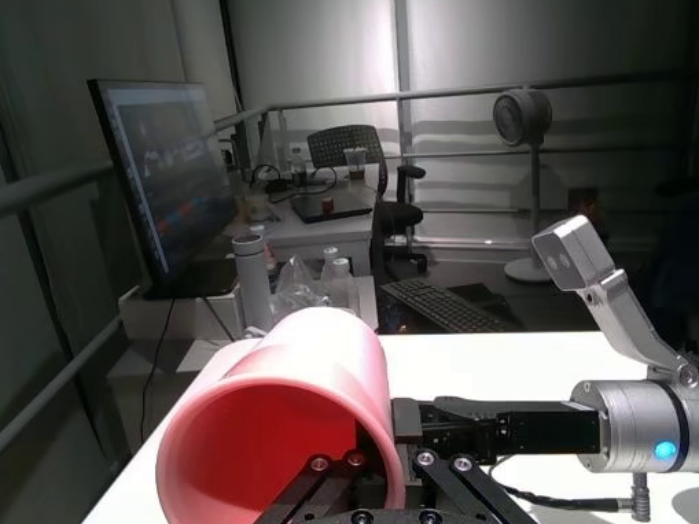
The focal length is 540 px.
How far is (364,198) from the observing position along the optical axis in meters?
1.88

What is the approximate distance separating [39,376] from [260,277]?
577 mm

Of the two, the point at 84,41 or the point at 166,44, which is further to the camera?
the point at 166,44

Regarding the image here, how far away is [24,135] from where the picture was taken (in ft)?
4.26

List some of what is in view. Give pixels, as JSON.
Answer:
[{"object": "cup", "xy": [284, 414]}]

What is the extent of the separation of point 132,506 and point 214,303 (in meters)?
0.69

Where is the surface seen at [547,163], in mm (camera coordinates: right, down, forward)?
(1165, -579, 3146)

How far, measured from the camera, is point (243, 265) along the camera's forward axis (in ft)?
3.76

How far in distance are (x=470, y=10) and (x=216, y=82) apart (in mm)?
1478

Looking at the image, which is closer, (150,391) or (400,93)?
(150,391)

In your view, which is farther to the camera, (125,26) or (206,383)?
(125,26)

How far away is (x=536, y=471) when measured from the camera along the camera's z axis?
501 millimetres

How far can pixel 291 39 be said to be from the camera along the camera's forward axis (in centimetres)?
324.6

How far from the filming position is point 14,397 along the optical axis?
115.6 centimetres

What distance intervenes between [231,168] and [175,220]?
0.81 m

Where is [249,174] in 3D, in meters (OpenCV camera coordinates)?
(-0.463, -0.403, 2.497)

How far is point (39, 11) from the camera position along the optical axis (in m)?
1.41

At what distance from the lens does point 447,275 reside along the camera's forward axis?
10.760ft
